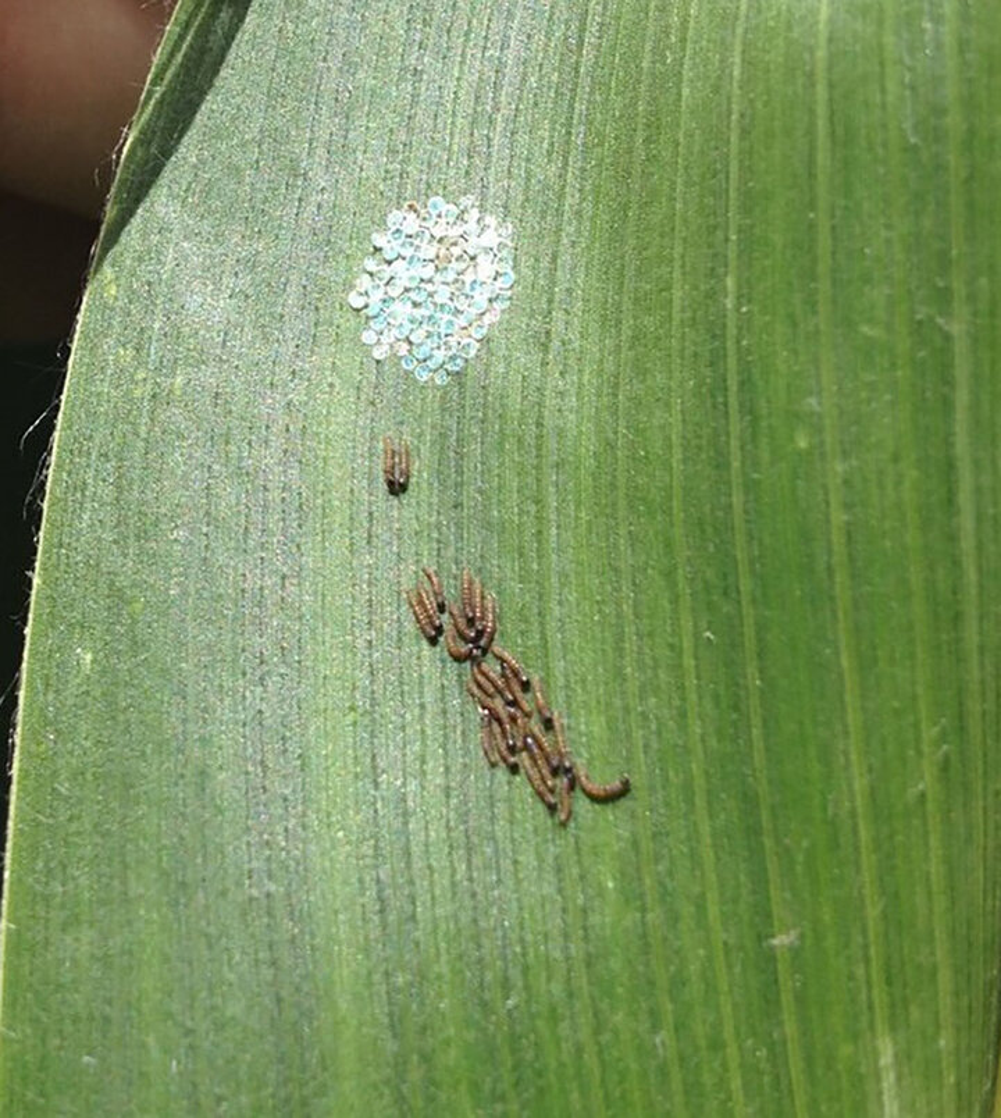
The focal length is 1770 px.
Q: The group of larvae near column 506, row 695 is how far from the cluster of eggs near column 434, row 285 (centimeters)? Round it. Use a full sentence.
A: Taking depth into account, the cluster of eggs near column 434, row 285 and the group of larvae near column 506, row 695 are 2 centimetres apart.
